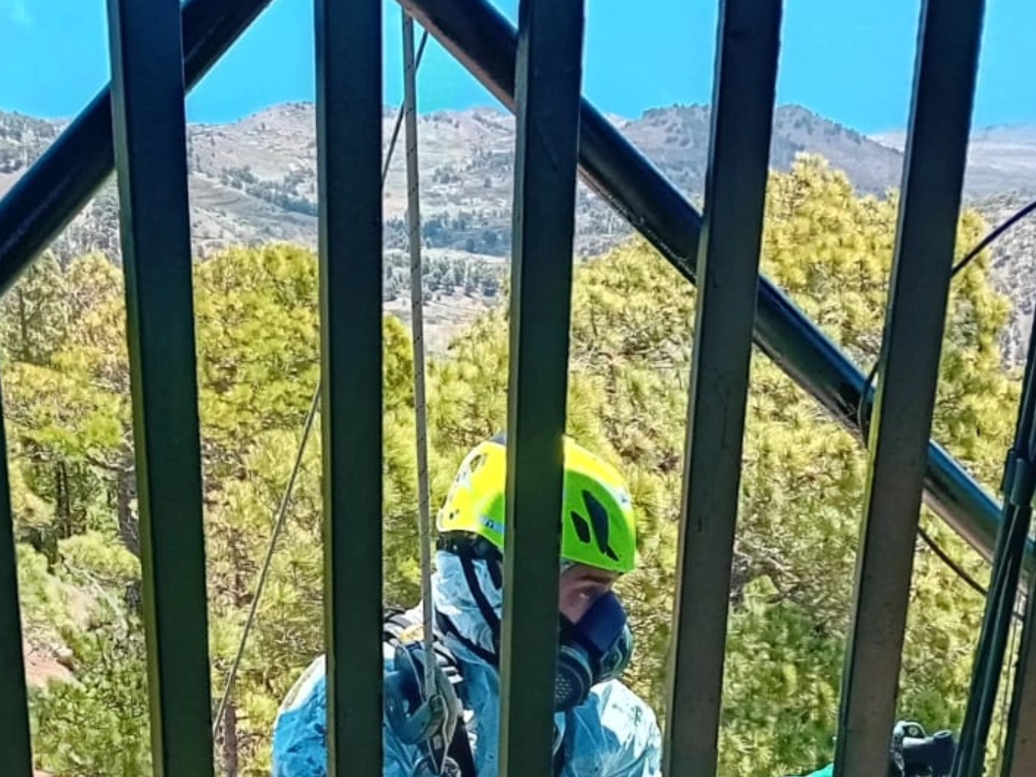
the respirator mask vs the green and yellow helmet bigger - the green and yellow helmet
direct distance the respirator mask located at column 591, row 651–the green and yellow helmet located at column 580, row 510 - 0.20 m
